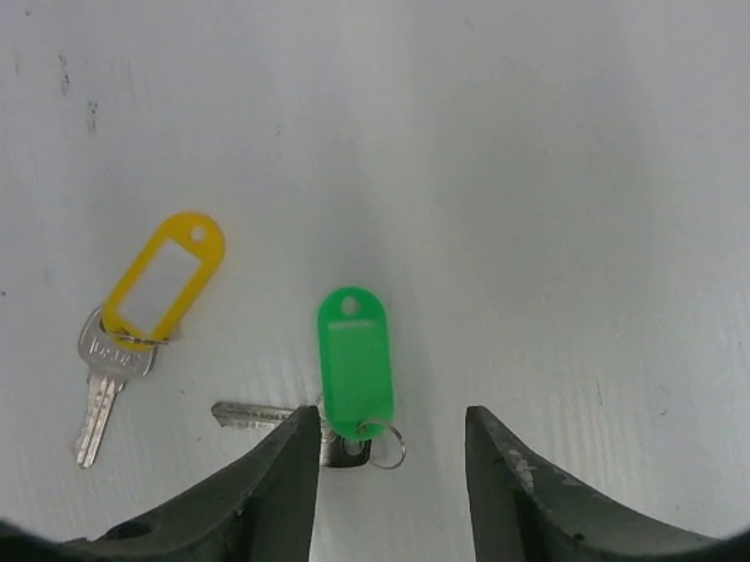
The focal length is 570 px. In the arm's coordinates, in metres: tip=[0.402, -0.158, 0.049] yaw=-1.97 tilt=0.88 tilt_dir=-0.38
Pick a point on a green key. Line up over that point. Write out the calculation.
Green key: pixel (356, 369)
Where the gripper would land: (393, 406)
Gap right in the picture ≈ -0.011 m
Gap up in the picture ≈ 0.013 m
Picture right, in the arm's axes = (cos(yaw), sin(yaw)) = (cos(-1.97), sin(-1.97)) = (-0.389, -0.921)
Picture up, in the arm's axes = (-sin(yaw), cos(yaw)) = (0.921, -0.389)
Move = gap right · picture right + gap up · picture up = -0.011 · (-0.389, -0.921) + 0.013 · (0.921, -0.389) = (0.016, 0.005) m
New position = tip + move = (0.402, -0.158) + (0.016, 0.005) = (0.418, -0.153) m
Distance to move = √(0.016² + 0.005²) = 0.017 m
Lined up before the move (within 0.02 m)? 0.017 < 0.02, so yes
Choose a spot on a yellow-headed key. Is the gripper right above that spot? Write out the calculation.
Yellow-headed key: pixel (182, 253)
Where the gripper would land: (393, 406)
Gap right in the picture ≈ -0.067 m
Gap up in the picture ≈ 0.050 m
Picture right, in the arm's axes = (cos(yaw), sin(yaw)) = (cos(-1.97), sin(-1.97)) = (-0.389, -0.921)
Picture up, in the arm's axes = (-sin(yaw), cos(yaw)) = (0.921, -0.389)
Move = gap right · picture right + gap up · picture up = -0.067 · (-0.389, -0.921) + 0.050 · (0.921, -0.389) = (0.072, 0.042) m
New position = tip + move = (0.402, -0.158) + (0.072, 0.042) = (0.474, -0.116) m
Distance to move = √(0.072² + 0.042²) = 0.083 m
Lined up (within 0.02 m)? 0.083 ≥ 0.02, so no
